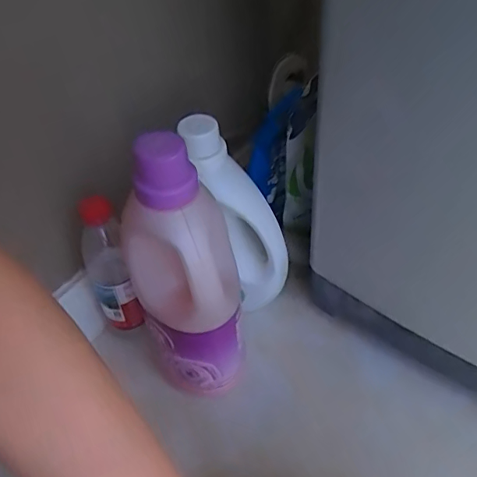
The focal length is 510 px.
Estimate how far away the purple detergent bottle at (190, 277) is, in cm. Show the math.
Edges: (148, 133), (213, 392)
True size ≈ 27.6 cm
Size in the image = √((213 - 148)² + (392 - 133)²) = 267 px
Depth = focal length · true size / size in the image = 510 · 27.6 / 267 = 52.7 cm
